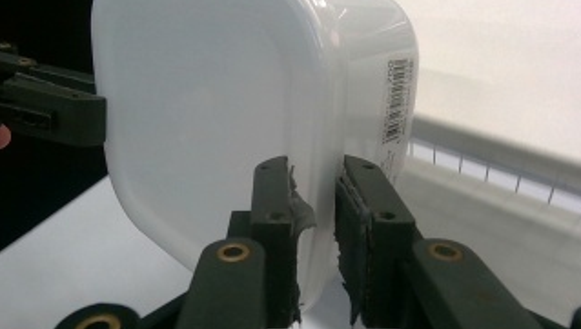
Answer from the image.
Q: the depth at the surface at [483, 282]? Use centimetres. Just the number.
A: 6.3
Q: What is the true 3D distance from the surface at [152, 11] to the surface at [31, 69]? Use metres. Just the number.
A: 0.076
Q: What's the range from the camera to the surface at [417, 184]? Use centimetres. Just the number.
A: 39.1
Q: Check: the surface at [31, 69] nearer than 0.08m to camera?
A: No.
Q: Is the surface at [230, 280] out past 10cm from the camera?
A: No.
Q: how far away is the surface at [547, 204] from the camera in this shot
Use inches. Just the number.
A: 13.5
